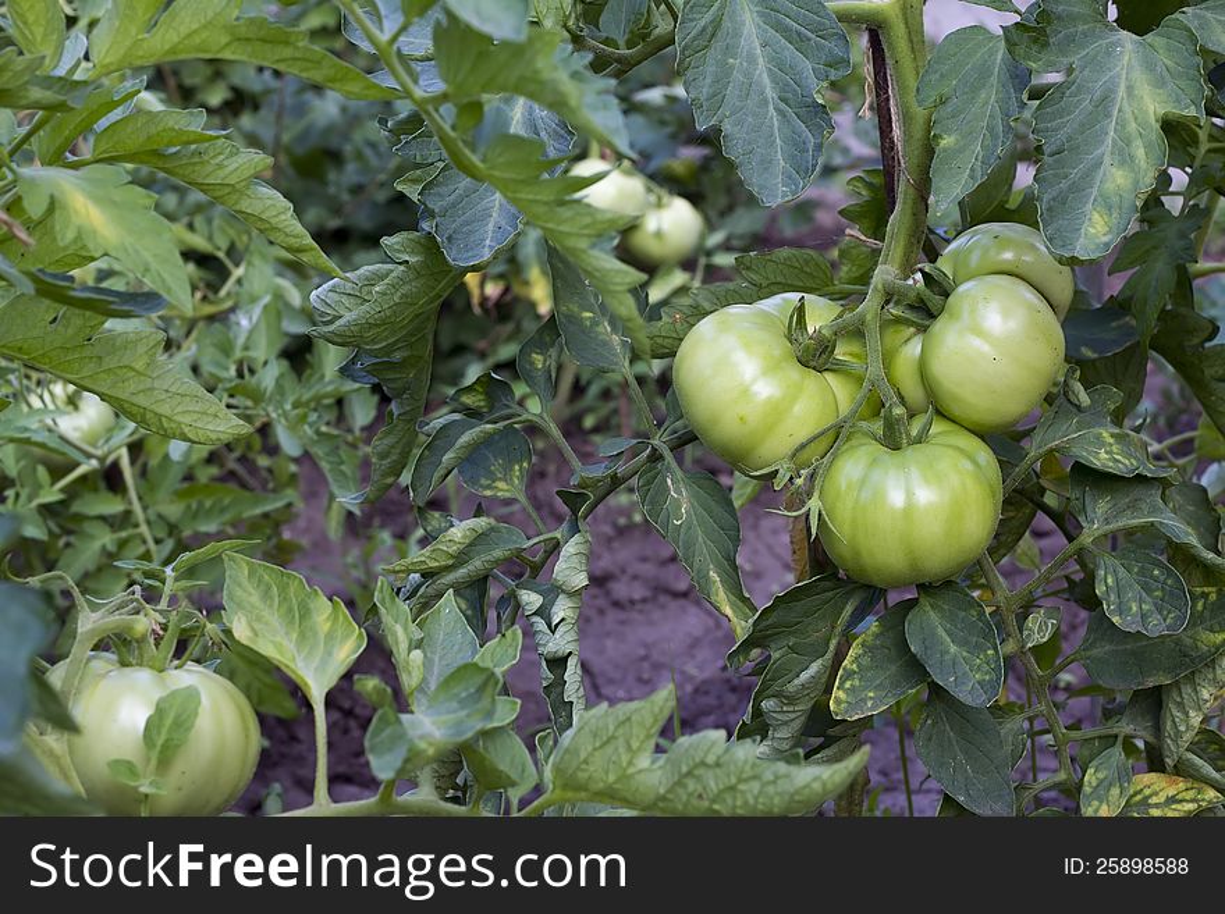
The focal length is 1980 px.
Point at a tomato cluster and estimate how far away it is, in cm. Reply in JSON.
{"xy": [926, 373], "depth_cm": 84.9}
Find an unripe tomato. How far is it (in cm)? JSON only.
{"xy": [123, 738], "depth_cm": 73.8}
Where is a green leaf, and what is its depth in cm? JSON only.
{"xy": [682, 770], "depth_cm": 69.1}
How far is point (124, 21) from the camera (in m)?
0.72
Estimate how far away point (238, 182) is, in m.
0.75
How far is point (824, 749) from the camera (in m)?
0.92
